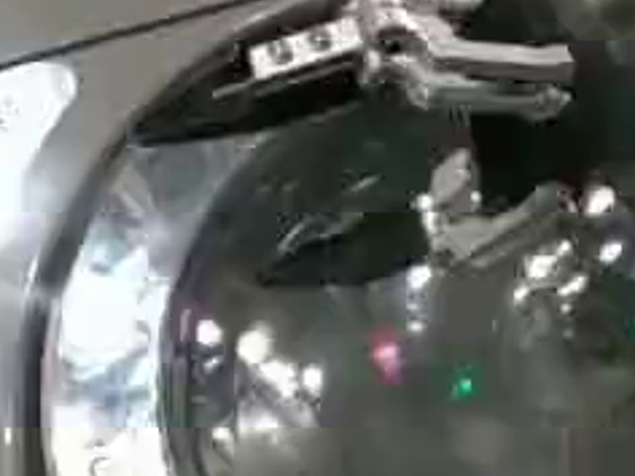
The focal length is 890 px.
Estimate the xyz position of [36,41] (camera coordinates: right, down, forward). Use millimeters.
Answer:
(-176, -125, 648)

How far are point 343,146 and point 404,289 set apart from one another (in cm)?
10.5

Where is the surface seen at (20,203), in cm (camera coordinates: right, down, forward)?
(-17.9, -1.9, 61.0)

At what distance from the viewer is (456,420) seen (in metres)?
0.598

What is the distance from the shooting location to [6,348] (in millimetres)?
582

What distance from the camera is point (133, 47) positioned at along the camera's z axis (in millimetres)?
652

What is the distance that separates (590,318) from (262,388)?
0.792 feet

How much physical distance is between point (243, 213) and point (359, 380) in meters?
0.131

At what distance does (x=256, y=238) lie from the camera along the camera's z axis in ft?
1.972

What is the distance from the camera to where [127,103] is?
2.080 ft

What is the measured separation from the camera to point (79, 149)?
623 mm

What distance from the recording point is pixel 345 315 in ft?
1.976

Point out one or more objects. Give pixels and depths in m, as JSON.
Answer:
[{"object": "dryer door", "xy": [461, 367], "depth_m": 0.610}]

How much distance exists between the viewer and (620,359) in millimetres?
620

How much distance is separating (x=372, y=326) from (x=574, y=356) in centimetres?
14.8
